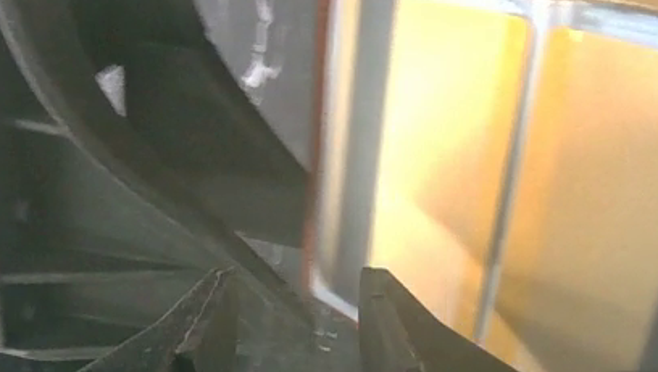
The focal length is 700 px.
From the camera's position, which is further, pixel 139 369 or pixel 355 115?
pixel 355 115

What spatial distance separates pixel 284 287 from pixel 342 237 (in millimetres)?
25

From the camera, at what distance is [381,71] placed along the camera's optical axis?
0.561 feet

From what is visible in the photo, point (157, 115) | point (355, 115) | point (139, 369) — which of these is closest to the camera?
point (139, 369)

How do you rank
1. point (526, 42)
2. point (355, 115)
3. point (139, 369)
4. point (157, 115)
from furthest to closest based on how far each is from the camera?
point (157, 115) → point (355, 115) → point (526, 42) → point (139, 369)

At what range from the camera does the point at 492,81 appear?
148mm

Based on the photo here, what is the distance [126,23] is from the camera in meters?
0.209

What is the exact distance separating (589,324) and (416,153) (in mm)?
56

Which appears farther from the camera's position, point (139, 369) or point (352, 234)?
point (352, 234)

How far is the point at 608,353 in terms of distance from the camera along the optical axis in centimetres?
13.0

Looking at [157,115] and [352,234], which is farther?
[157,115]

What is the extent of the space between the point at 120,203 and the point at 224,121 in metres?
0.057

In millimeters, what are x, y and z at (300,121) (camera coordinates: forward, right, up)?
(252, -10, 23)

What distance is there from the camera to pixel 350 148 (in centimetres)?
18.4

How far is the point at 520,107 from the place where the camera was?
14.3 cm

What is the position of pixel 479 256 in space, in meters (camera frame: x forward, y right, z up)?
(0.158, 0.034, -0.016)

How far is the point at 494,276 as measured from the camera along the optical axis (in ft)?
0.508

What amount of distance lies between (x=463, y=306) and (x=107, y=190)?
8.9 centimetres

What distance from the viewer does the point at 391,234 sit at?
7.09 inches

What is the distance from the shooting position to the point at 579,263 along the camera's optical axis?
0.134m

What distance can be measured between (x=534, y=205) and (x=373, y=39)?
58 mm

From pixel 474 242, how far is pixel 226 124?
93 mm

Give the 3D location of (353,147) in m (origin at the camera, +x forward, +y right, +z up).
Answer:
(0.183, 0.006, 0.010)
